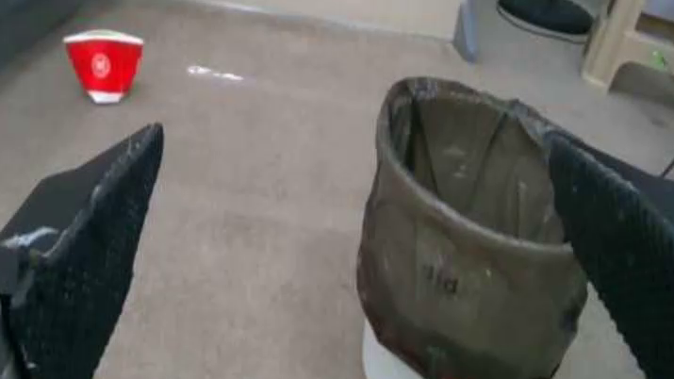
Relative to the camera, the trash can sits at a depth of 40cm.
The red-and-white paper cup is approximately 13cm in width.
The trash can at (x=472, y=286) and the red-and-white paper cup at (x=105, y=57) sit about 80cm from each other.
